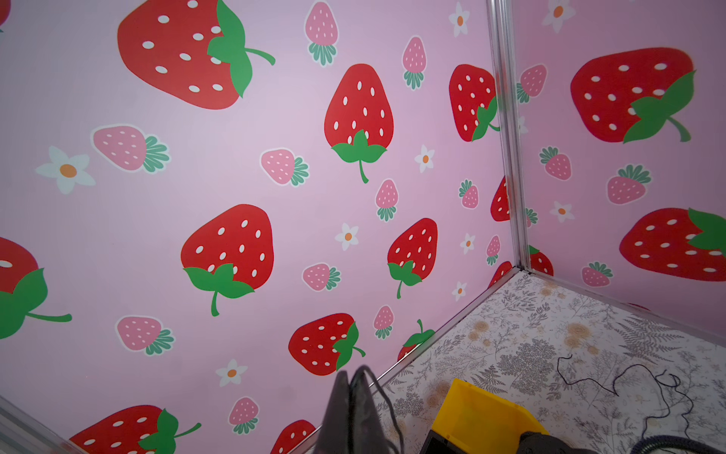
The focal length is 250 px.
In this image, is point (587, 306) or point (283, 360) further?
point (587, 306)

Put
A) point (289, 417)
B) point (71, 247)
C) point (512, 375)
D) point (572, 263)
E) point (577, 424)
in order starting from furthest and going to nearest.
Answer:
point (572, 263), point (289, 417), point (512, 375), point (577, 424), point (71, 247)

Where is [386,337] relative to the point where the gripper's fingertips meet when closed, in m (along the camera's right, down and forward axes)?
(0.101, 0.221, 0.648)

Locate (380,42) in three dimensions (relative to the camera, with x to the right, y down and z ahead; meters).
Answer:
(0.059, -0.386, 0.533)

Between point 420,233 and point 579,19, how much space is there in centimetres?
51.9

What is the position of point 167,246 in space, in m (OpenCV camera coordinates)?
(-0.338, 0.014, 0.463)

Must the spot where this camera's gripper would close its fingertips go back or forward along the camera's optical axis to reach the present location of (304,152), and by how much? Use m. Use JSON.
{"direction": "forward", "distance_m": 0.430}

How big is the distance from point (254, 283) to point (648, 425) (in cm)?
79.2

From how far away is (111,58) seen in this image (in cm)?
37.8

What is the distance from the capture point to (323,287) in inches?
24.39

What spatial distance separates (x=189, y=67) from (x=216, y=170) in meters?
0.15

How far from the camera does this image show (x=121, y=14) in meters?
0.37

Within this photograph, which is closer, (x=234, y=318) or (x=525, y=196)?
(x=234, y=318)

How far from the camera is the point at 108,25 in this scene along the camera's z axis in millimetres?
369

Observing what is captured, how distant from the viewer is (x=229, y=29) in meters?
0.43

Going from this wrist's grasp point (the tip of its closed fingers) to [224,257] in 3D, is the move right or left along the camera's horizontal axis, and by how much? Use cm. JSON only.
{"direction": "left", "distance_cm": 25.5}

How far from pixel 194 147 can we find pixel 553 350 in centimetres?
89.4

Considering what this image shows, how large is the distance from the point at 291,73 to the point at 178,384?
2.057 ft

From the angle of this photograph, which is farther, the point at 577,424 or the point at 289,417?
the point at 289,417

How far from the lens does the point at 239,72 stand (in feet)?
1.46

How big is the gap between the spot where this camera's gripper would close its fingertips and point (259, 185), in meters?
0.47

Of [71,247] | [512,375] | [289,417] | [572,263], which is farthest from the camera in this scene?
[572,263]

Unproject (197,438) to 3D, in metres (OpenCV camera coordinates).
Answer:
(-0.349, 0.422, 0.570)

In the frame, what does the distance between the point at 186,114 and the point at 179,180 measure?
10.5cm

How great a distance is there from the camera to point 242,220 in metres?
0.51

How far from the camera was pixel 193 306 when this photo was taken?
1.655 ft

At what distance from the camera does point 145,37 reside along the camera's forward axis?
38.7 centimetres
